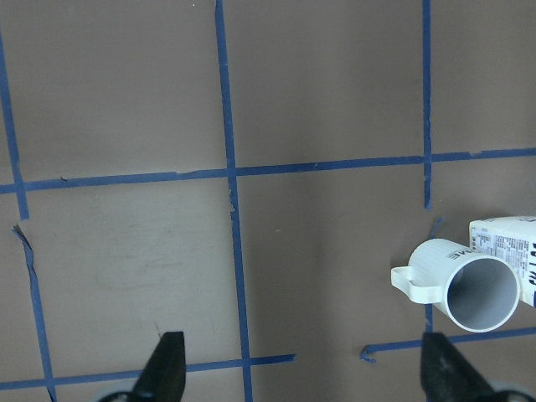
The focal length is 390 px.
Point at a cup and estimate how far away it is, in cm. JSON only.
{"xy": [471, 285], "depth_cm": 46.7}
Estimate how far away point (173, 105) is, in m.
0.445
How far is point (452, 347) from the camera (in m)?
0.130
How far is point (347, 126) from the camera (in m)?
0.465
